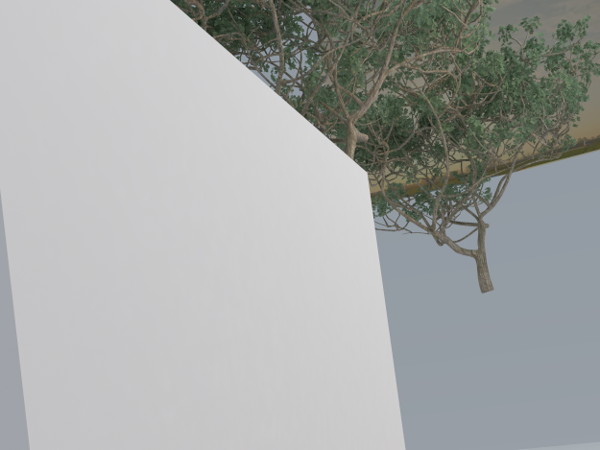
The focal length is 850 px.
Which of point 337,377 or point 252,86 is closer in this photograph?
point 252,86

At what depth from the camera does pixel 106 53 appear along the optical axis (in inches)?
96.8

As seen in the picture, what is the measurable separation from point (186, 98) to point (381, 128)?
11.6 m

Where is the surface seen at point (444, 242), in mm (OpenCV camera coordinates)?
(2376, 295, 14055)

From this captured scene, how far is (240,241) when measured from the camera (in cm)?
324

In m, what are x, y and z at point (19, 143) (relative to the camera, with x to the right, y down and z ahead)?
(-0.64, -0.18, 1.95)

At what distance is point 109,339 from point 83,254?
23 cm

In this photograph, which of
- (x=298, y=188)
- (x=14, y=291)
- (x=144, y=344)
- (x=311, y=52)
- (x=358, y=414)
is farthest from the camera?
(x=311, y=52)

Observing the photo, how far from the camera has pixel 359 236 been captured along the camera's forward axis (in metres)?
5.37

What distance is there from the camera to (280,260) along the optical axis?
3689mm

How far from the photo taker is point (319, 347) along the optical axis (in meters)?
4.03

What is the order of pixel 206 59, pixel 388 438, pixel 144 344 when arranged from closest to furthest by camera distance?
pixel 144 344 → pixel 206 59 → pixel 388 438

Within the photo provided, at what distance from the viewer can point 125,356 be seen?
2.21m

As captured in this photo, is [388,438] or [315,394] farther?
[388,438]

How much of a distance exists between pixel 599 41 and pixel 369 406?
1538 cm

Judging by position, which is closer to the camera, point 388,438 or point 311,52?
point 388,438

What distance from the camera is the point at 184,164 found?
286cm

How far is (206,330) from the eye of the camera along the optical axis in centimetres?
277

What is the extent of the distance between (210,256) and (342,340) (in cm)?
172

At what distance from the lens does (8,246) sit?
182 centimetres

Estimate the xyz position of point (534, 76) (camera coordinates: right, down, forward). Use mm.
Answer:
(3809, -2390, 14327)

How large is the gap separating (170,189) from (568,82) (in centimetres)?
981

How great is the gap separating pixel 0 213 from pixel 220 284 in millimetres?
1210
